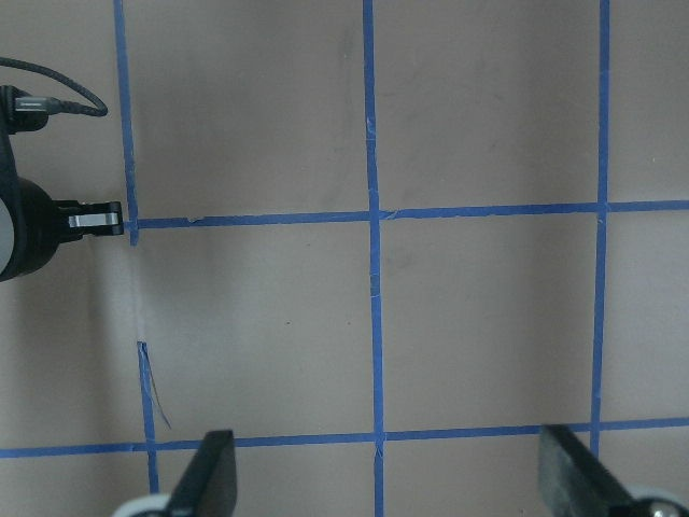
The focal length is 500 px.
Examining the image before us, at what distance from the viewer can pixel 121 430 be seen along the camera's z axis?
540 mm

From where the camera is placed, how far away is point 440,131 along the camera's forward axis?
20.06 inches

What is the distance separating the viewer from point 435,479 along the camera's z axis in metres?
0.556

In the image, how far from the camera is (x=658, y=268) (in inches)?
21.00

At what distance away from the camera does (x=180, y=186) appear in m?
0.510

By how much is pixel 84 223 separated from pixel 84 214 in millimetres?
11

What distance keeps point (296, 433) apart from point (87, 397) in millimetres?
226

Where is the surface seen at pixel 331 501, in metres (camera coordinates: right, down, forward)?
(-0.017, 0.270, 0.556)

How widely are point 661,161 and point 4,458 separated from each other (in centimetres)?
76.9

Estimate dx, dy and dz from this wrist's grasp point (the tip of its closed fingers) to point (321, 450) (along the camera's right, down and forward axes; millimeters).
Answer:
(-40, 153, 388)

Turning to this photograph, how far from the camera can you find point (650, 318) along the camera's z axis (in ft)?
1.772

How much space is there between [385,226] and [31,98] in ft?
1.062

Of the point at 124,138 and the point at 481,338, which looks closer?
the point at 124,138

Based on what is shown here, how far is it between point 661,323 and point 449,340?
23.2 cm

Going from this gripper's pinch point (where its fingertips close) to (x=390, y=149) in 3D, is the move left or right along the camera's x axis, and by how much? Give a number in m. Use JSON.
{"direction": "right", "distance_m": 0.033}

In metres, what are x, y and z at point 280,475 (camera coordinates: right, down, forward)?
(-0.073, 0.239, 0.551)

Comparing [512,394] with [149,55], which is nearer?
[149,55]

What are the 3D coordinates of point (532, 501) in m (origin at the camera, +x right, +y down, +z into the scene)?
(0.209, 0.273, 0.562)

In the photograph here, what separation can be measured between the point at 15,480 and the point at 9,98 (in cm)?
42.5

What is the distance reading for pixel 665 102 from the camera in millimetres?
512

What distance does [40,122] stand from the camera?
14.76 inches

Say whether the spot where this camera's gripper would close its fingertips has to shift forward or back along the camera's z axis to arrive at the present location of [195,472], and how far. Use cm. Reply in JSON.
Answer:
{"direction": "back", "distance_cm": 4.0}

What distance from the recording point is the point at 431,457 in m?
0.553

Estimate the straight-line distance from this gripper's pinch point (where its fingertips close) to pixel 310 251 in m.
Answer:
0.370
